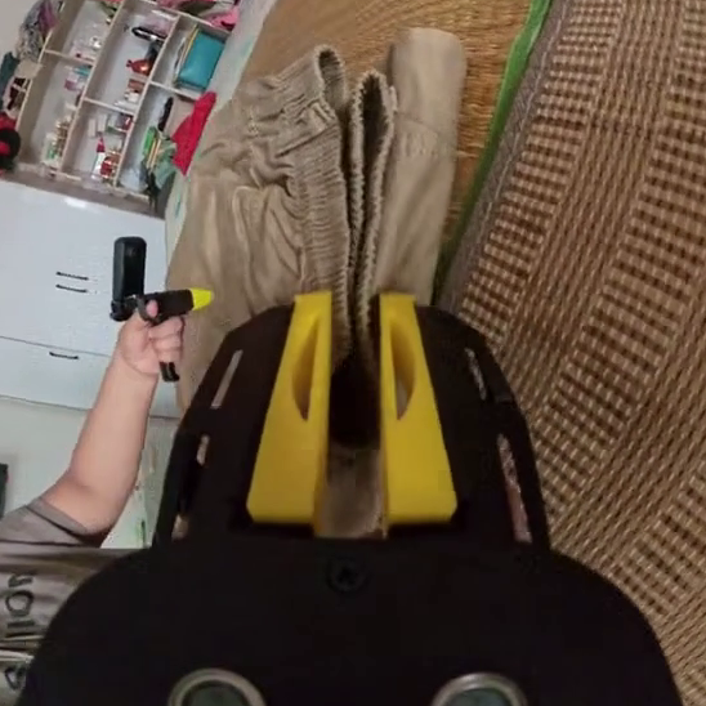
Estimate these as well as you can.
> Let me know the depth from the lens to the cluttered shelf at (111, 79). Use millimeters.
1914 millimeters.
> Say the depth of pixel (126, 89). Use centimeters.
198.3 centimeters.
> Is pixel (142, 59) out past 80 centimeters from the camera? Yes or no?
Yes.
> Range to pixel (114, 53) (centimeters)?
179.5 centimeters.
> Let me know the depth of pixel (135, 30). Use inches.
67.3 inches.
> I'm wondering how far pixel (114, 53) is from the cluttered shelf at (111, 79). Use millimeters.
206 millimeters.
